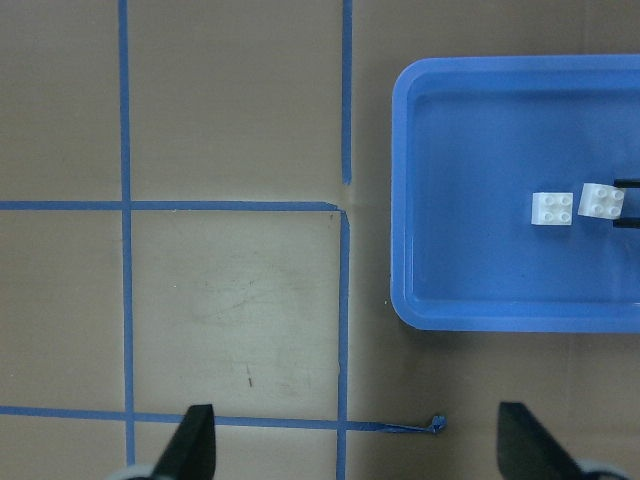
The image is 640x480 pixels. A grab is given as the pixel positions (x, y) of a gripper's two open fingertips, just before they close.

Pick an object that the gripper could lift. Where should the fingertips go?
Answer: [[538, 238], [557, 178]]

